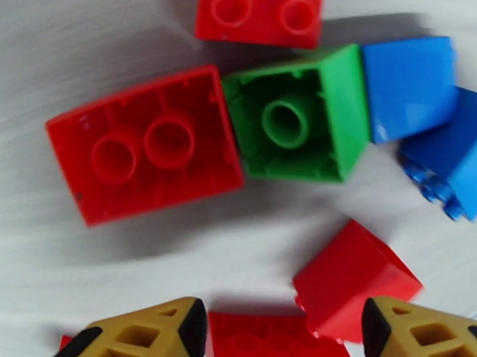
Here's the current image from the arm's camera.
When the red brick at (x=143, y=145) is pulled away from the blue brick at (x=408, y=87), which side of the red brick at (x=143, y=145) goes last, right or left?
right
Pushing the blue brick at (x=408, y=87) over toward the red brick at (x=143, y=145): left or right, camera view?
left
